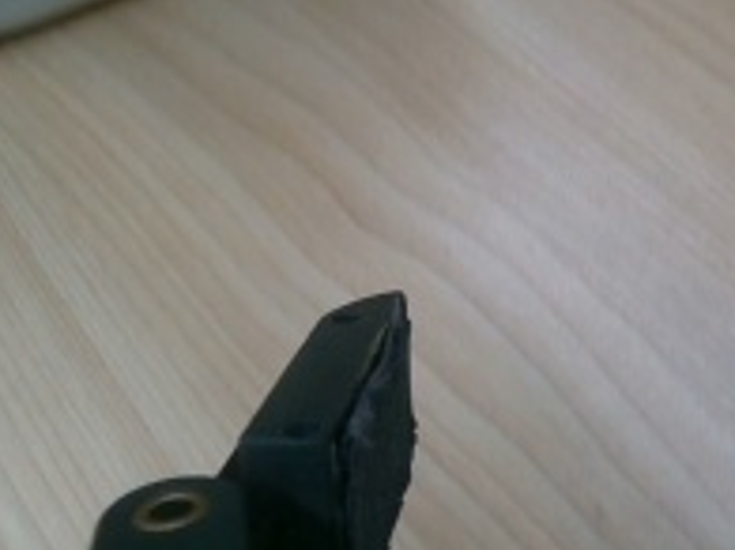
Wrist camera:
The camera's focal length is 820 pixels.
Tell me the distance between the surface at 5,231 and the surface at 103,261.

Straight line: 29 millimeters.

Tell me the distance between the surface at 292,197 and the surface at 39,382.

Straight line: 74 millimeters.

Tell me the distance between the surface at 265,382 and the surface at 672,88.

Straight line: 137 millimeters.

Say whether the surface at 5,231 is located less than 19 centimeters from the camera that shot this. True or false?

False.

